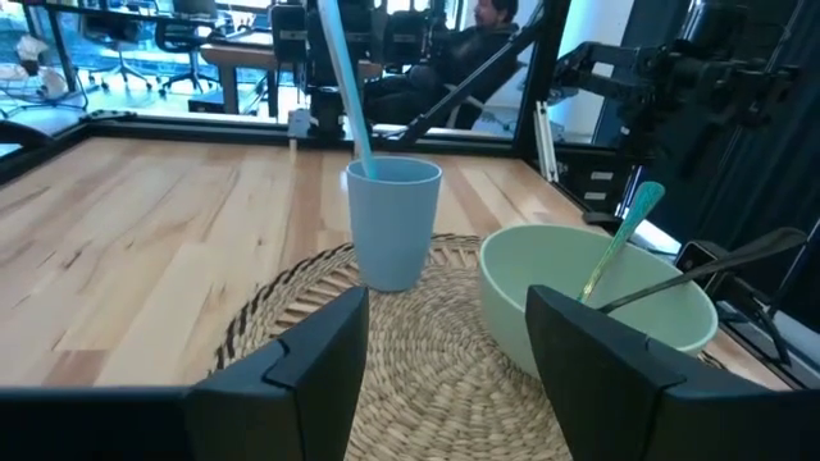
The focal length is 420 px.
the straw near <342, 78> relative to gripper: 58 mm to the left / 59 mm up / 203 mm forward
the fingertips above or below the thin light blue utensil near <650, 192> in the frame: below
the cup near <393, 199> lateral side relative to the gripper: left
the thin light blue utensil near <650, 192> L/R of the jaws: right
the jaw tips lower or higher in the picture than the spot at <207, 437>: higher
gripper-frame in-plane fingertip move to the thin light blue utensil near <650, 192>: 186 mm to the right / 29 mm down
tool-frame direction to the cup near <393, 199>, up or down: down
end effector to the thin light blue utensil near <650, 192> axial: 238 mm
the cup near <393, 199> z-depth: 315 mm
